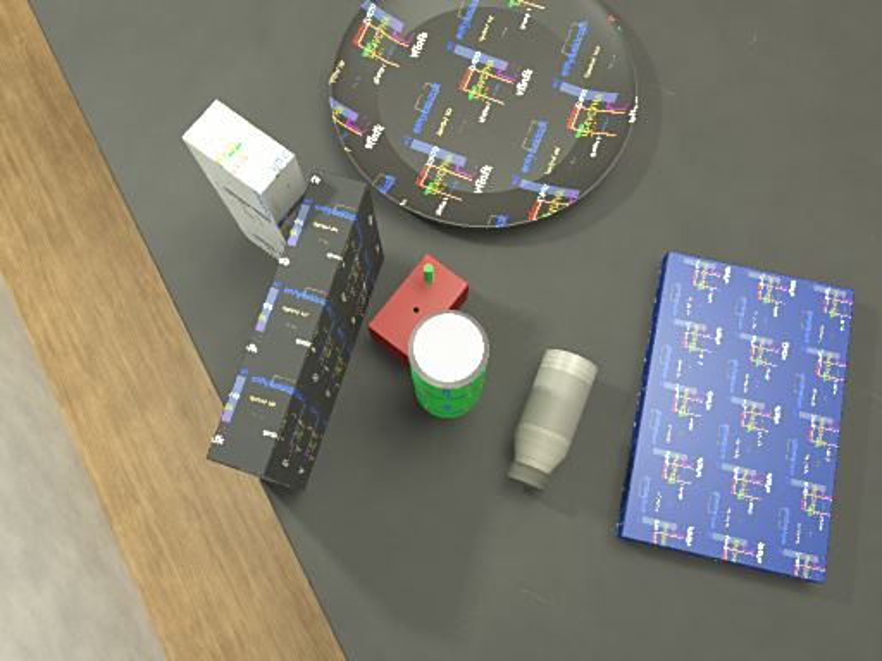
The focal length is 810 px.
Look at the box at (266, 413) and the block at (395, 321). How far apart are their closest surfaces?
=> 0.4 in
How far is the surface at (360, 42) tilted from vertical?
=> 62 deg
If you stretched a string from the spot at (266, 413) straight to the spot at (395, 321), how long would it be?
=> 6.2 in
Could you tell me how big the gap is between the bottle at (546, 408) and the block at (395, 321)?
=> 3.1 in
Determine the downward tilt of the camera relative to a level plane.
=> 75 deg
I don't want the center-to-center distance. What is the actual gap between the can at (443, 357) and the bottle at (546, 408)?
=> 1.4 in
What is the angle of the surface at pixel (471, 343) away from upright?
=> 90 deg
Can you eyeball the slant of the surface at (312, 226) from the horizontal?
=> 0 deg
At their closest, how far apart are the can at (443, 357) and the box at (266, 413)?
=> 2.2 in
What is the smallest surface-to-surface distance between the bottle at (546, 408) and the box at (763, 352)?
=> 1.5 in
